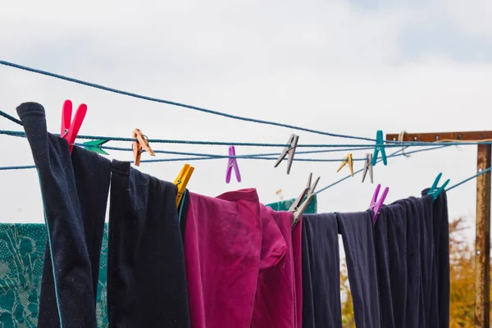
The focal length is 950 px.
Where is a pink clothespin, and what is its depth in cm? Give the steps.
Position in the image: (74, 125)
Edge pixels: (70, 101), (70, 152)
Size in pixels = 152 − 101 = 51 px
Actual size ≈ 6.2 cm
Depth = focal length × actual size / size in pixels = 950 × 6.2 / 51 = 115.5 cm
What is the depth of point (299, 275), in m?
1.504
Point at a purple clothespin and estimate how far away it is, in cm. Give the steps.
Position in the image: (377, 202)
Edge pixels: (372, 223), (380, 185)
Size in pixels = √((380 − 372)² + (223 − 185)²) = 39 px
Actual size ≈ 7.2 cm
Depth = focal length × actual size / size in pixels = 950 × 7.2 / 39 = 175.4 cm
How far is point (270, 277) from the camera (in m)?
1.472
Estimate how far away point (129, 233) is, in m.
1.222
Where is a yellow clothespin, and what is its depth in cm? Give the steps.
Position in the image: (183, 181)
Edge pixels: (176, 207), (188, 164)
Size in pixels = √((188 − 176)² + (207 − 164)²) = 45 px
Actual size ≈ 6.0 cm
Depth = focal length × actual size / size in pixels = 950 × 6.0 / 45 = 126.7 cm
